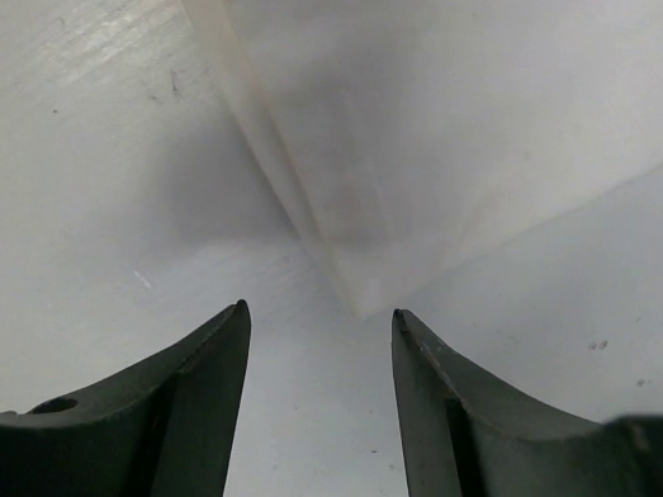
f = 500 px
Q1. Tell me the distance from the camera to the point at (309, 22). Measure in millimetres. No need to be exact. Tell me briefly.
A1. It's roughly 155 mm from the lens.

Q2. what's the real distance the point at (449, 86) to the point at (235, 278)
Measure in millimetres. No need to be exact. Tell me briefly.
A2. Estimated: 104 mm.

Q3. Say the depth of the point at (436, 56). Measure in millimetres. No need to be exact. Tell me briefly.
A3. Depth: 165 mm.

